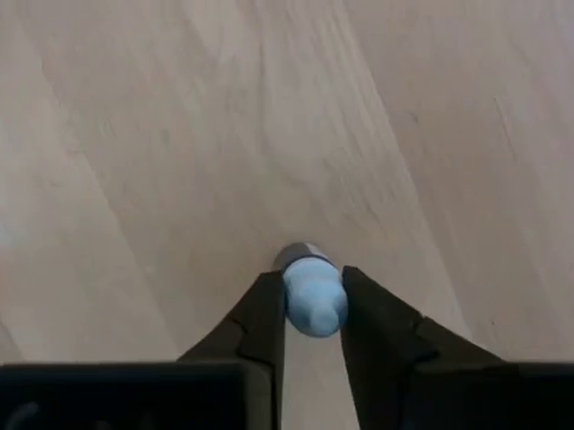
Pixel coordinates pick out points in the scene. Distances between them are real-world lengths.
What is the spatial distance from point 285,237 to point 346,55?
64mm

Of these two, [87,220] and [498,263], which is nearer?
[87,220]

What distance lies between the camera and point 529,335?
14.7 cm

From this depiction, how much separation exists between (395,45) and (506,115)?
0.154ft

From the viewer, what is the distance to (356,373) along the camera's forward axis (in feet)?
0.28

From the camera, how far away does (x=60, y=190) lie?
121 mm

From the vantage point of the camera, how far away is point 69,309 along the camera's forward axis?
0.12 meters

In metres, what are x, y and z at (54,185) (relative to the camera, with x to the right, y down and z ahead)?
(-0.074, -0.009, 0.120)

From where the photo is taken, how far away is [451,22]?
13.3 cm

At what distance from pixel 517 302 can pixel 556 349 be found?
0.082 feet

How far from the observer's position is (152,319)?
0.13 metres

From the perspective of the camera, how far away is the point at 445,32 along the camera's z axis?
0.13 metres

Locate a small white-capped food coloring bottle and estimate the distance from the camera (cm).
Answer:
(310, 296), 8.8 cm

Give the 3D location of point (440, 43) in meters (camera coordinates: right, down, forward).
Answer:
(0.052, -0.058, 0.133)

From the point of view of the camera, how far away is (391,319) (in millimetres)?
73

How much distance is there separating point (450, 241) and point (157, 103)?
11.1cm
